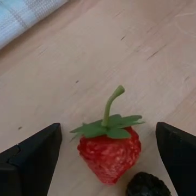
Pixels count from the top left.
Gripper-view vertical move to the small dark berry near column 148, row 187:
Down.
sideways move to the small dark berry near column 148, row 187:
Right 23 mm.
fingertip-to-red strawberry near column 109, row 155 distance:
27 mm.
